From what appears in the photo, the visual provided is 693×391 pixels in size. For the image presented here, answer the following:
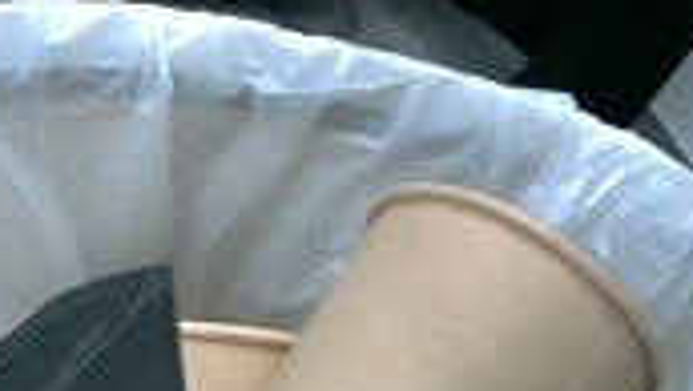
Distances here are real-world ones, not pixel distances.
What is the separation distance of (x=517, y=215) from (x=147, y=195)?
0.279 feet

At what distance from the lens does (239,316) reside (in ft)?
0.742

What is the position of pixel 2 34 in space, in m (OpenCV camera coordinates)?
(-0.058, -0.027, 0.163)

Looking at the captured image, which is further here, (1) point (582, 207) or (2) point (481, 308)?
(1) point (582, 207)

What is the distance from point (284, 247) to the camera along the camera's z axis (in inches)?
8.51

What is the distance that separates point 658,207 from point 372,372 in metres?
0.089

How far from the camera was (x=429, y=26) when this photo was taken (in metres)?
1.730

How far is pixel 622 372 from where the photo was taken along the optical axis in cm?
15.7

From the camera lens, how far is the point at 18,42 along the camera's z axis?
16.5cm

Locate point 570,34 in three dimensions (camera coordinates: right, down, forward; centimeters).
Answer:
(39.4, -28.3, 151.4)

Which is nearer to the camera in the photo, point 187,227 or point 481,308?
point 481,308

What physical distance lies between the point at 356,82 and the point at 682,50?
1.434m

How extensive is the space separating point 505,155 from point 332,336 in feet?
0.216

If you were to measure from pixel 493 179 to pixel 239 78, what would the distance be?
6.2cm

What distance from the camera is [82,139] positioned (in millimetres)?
184

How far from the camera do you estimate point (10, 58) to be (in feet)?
0.539

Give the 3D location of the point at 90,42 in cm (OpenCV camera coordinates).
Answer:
(-4.6, -2.8, 17.1)

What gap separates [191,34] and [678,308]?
0.398 feet

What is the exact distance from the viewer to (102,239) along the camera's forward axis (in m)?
0.203

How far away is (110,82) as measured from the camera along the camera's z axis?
177 mm
